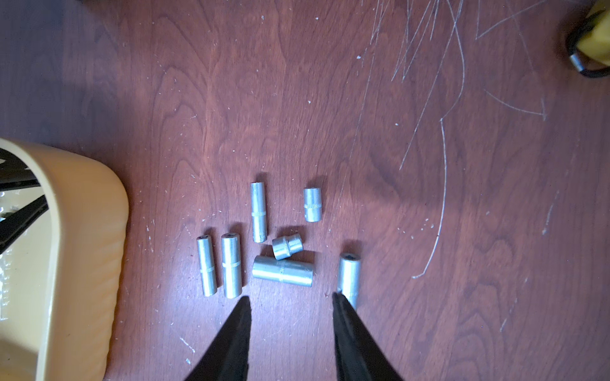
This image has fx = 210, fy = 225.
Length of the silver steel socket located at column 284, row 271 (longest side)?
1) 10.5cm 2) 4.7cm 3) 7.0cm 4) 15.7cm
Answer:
2
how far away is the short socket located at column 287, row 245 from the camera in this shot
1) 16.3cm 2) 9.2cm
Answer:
1
